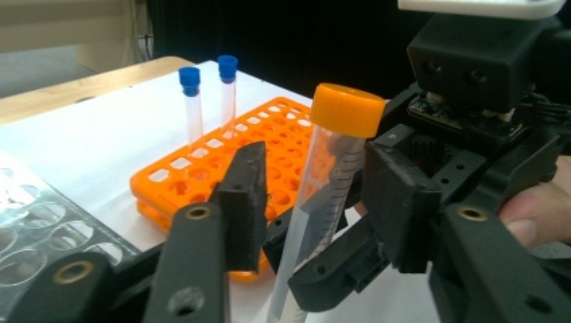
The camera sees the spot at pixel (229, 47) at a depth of 132.2 centimetres.
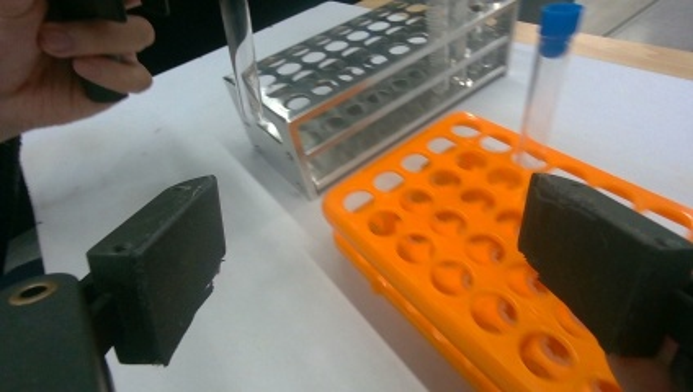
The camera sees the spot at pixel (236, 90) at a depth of 27.3 centimetres.
